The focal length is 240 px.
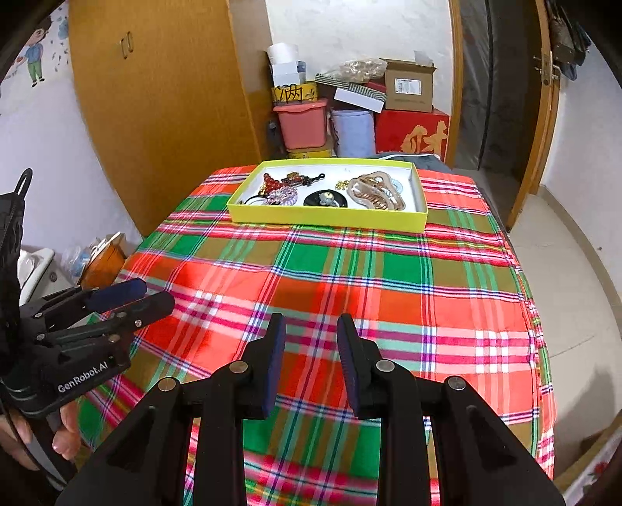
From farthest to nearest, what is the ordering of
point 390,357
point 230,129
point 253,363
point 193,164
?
point 193,164
point 230,129
point 390,357
point 253,363

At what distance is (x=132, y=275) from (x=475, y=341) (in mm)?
457

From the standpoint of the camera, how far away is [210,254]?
31.1 centimetres

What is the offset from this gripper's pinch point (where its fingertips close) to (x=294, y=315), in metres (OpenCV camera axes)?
(-0.016, 0.016, 0.100)

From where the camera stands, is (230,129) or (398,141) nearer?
(230,129)

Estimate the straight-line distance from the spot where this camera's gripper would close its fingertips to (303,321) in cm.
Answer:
9.7

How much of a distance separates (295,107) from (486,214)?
2.767 feet

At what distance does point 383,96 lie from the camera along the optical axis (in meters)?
0.82

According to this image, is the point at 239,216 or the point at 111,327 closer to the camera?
the point at 111,327

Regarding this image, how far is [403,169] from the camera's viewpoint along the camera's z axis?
1.223ft

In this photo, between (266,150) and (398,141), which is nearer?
(266,150)

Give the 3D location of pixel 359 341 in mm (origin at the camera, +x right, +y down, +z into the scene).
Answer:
(21, 33, 94)

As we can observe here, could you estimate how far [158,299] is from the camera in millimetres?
145

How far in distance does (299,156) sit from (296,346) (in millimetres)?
951

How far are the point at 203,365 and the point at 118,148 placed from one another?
1.08 metres

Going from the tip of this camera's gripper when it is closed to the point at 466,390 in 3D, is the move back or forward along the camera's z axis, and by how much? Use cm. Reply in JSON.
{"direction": "back", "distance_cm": 7.0}

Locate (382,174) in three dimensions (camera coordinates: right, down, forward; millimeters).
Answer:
(103, -121, 308)

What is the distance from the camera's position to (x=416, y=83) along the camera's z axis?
798 mm

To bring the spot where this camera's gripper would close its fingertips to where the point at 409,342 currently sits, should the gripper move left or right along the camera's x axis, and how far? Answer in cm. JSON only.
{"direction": "right", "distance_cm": 8.9}

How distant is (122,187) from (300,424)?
4.118ft

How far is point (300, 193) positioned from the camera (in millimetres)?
380

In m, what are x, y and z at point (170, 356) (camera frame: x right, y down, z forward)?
(-0.147, 0.100, 0.208)

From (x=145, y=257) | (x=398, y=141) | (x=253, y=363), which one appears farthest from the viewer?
(x=398, y=141)

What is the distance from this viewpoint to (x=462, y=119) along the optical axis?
1194mm

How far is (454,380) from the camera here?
0.214ft

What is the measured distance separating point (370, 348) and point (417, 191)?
310 millimetres

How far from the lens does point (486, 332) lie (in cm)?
18.0
